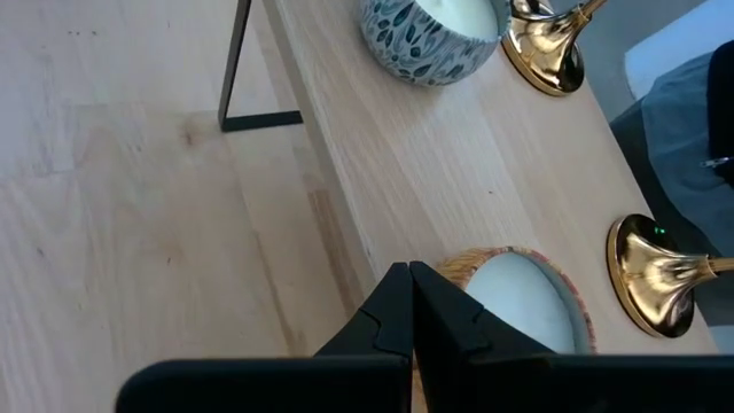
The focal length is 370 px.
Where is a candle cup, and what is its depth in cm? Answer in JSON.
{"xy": [431, 55], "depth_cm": 14.2}
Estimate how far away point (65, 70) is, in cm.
24.2
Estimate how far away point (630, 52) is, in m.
2.088
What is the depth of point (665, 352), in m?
0.191
